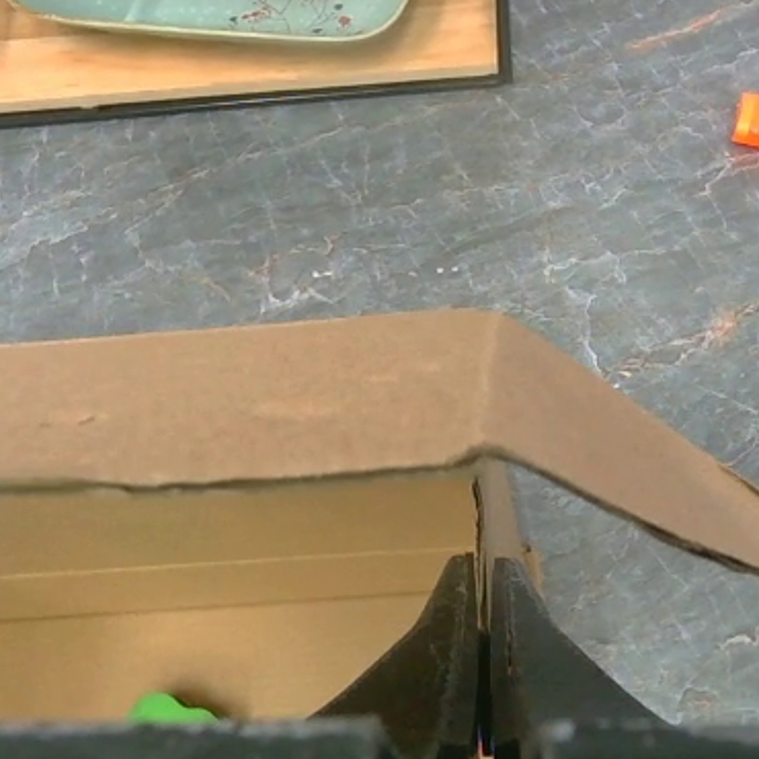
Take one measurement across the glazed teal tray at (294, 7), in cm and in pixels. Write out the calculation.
Physical span ~ 19.7 cm
Opposite edges: (19, 7), (405, 7)
Span in pixels = 405 - 19 = 386 px
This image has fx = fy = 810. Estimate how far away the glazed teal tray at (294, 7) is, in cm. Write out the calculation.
Distance from the camera = focal length * physical span / span in pixels = 810 * 19.7 / 386 = 41.3 cm
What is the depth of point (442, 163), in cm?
40.4
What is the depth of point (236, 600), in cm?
31.8
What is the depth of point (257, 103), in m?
0.421
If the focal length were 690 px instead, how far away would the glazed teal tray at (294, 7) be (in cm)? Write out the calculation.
Distance from the camera = focal length * physical span / span in pixels = 690 * 19.7 / 386 = 35.2 cm
